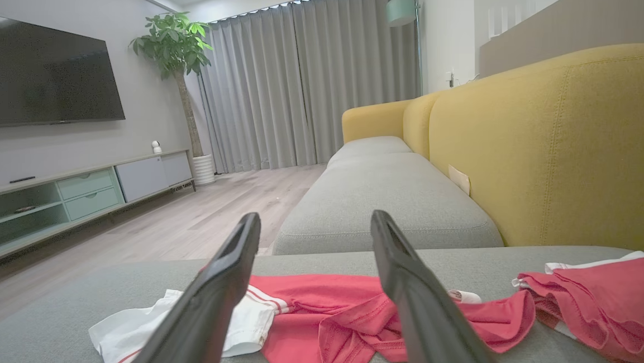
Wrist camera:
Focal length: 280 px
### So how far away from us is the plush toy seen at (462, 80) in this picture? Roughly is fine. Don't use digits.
No plush toy in view.

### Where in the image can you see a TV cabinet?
(65, 198)

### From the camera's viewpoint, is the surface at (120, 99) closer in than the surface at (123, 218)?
No.

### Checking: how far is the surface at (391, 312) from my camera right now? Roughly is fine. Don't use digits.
Twenty-six centimetres.

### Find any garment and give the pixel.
(334, 311)

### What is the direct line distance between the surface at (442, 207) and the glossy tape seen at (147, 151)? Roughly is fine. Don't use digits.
Not found.

